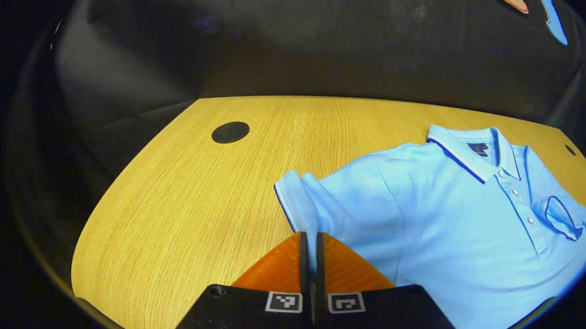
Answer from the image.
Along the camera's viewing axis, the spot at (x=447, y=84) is 284 millimetres out.
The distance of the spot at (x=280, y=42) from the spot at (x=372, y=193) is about 289 millimetres.
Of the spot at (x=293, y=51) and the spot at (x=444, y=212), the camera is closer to the spot at (x=444, y=212).
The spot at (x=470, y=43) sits 204 millimetres from the camera.
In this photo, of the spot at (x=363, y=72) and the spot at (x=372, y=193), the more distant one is the spot at (x=363, y=72).
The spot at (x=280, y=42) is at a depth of 281 millimetres.
